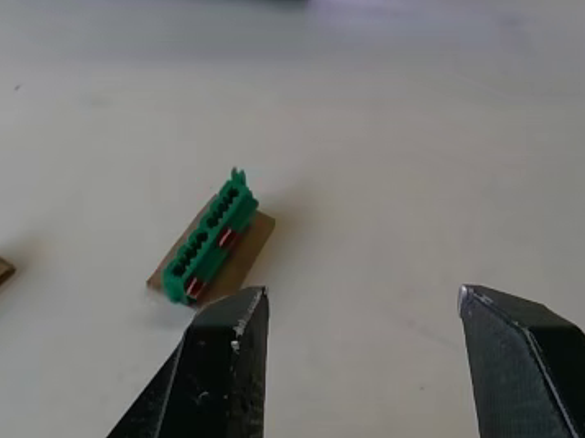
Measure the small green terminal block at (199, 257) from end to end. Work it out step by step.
Actual span ≈ 4.6 cm
Opposite edges: (170, 299), (248, 188)
Span in the image = sqrt((248 - 170)^2 + (299 - 188)^2) = 136 px
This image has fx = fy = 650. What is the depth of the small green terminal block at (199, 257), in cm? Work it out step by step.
Depth = focal length * actual span / span in the image = 650 * 4.6 / 136 = 22.0 cm
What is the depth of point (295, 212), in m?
0.232
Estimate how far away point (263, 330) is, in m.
0.093
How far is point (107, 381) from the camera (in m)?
0.194
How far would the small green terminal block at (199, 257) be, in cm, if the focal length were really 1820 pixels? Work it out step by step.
Depth = focal length * actual span / span in the image = 1820 * 4.6 / 136 = 61.6 cm
